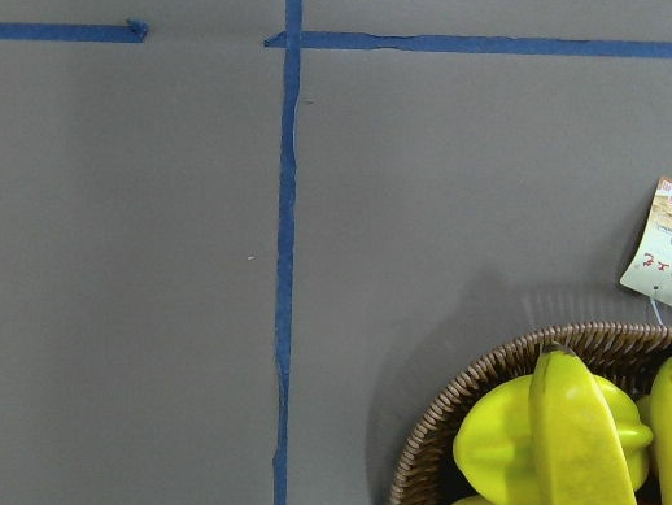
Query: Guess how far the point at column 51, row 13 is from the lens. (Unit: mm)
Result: Approx. 350 millimeters
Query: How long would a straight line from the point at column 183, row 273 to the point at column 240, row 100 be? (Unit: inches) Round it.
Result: Approx. 4 inches
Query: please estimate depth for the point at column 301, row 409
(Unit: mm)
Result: Approx. 368 millimeters
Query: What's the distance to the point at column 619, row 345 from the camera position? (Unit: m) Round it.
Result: Approx. 0.34 meters
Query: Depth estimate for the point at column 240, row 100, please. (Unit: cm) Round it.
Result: Approx. 36 centimeters
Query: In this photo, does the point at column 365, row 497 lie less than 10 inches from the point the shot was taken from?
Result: Nope
